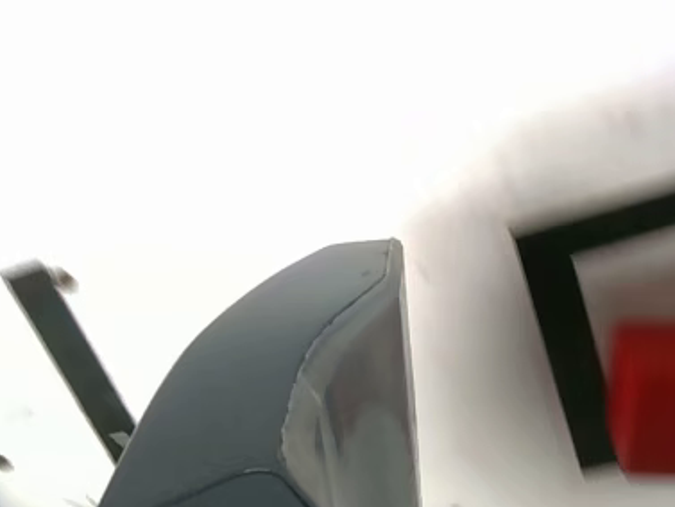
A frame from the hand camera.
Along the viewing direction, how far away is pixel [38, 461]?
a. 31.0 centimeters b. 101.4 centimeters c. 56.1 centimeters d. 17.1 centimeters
a. 31.0 centimeters
